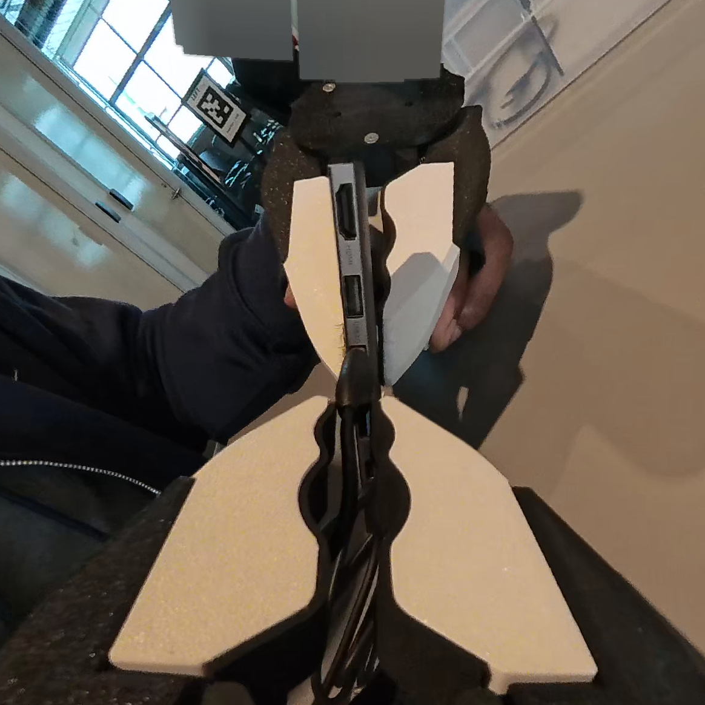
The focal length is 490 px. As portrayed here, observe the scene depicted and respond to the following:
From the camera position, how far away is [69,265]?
2735 millimetres

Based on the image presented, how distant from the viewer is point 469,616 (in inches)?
2.56

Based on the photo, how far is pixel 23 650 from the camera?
0.190ft

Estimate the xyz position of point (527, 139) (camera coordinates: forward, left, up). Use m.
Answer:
(0.366, -0.120, 0.139)

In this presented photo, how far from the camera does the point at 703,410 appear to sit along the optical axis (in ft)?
0.49

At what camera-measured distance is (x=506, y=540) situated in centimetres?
8.0

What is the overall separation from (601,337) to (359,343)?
109mm

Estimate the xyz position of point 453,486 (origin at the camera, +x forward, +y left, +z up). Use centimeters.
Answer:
(9.3, -2.0, -2.7)

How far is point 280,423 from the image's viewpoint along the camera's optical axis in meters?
0.11

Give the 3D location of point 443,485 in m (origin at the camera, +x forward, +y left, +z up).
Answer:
(0.093, -0.018, -0.027)

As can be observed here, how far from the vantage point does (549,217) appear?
0.28m

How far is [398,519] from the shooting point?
0.09m

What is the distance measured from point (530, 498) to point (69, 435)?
302 mm

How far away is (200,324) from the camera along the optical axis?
0.38m

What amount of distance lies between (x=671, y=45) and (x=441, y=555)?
0.34 meters
